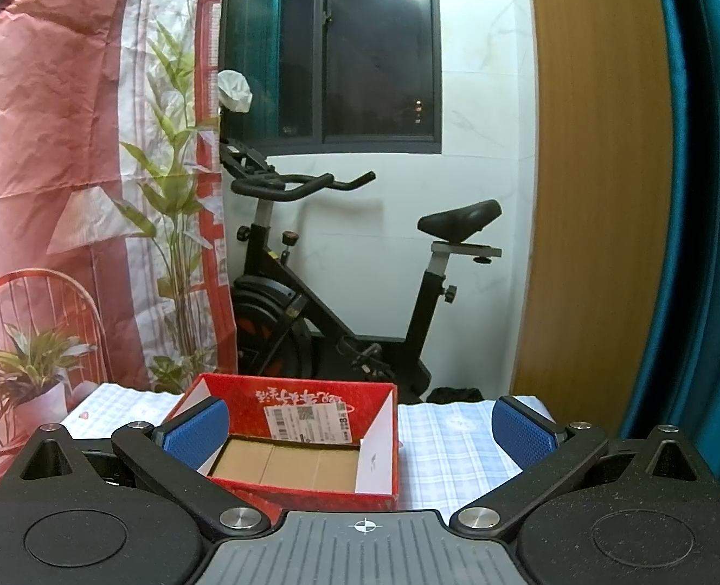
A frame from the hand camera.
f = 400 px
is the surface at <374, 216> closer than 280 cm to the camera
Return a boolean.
True

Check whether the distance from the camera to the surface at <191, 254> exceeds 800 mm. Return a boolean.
True

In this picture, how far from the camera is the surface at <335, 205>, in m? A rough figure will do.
1.50 m.

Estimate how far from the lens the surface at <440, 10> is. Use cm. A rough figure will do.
Approximately 119 cm.

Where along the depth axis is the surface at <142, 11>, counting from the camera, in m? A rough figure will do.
The surface at <142, 11> sits about 0.72 m away.

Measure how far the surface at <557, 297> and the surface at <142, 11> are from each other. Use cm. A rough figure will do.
My estimate is 118 cm.

